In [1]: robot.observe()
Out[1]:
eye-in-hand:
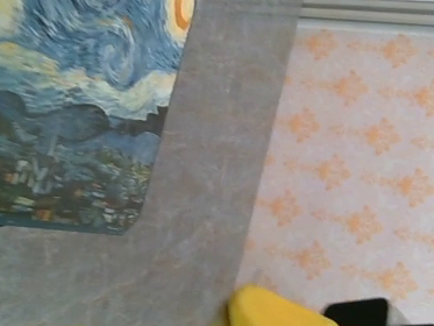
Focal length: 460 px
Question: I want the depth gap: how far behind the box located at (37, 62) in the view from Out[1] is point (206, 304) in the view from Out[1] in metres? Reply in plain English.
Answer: Point (206, 304) in the view from Out[1] is farther from the camera than the box located at (37, 62) in the view from Out[1] by 0.428 m.

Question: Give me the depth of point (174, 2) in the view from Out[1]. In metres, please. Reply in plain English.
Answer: The camera is separated from point (174, 2) in the view from Out[1] by 0.211 m.

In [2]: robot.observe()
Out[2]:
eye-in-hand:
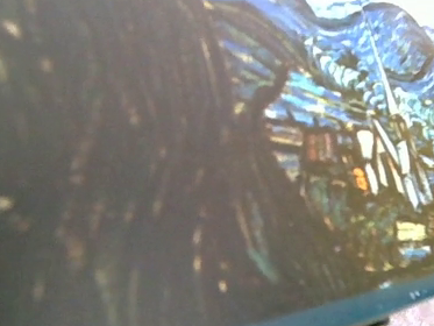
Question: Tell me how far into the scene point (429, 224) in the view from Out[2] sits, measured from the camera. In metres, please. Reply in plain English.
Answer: The range from the camera to point (429, 224) in the view from Out[2] is 0.065 m.

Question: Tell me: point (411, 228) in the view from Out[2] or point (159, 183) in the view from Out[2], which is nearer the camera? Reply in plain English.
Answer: Out of point (411, 228) in the view from Out[2] and point (159, 183) in the view from Out[2], closest to the camera is point (159, 183) in the view from Out[2].

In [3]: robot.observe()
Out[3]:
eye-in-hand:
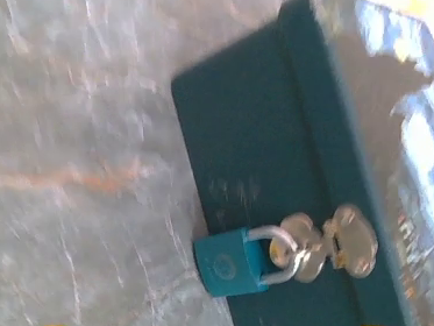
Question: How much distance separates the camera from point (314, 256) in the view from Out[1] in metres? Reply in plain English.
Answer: The distance between the camera and point (314, 256) in the view from Out[1] comes out to 0.712 m.

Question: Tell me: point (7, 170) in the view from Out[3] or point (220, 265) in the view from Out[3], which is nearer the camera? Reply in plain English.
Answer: Between point (7, 170) in the view from Out[3] and point (220, 265) in the view from Out[3], the one that comes first in depth is point (7, 170) in the view from Out[3].

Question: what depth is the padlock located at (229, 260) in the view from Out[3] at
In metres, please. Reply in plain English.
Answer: The distance from the camera to the padlock located at (229, 260) in the view from Out[3] is 0.171 m.

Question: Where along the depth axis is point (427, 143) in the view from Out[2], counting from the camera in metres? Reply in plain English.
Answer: The estimated depth of point (427, 143) in the view from Out[2] from the camera is 0.073 m.

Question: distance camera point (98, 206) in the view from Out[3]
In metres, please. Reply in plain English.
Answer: From the lens, point (98, 206) in the view from Out[3] is about 0.156 m away.

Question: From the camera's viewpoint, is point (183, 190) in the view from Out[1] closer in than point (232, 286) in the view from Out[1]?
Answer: Yes.

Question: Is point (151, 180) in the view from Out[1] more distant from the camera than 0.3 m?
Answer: Yes.

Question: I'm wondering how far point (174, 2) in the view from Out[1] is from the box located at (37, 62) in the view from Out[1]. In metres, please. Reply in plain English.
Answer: Measured in 3D, the distance from the box located at (37, 62) in the view from Out[1] to point (174, 2) in the view from Out[1] is 0.090 m.

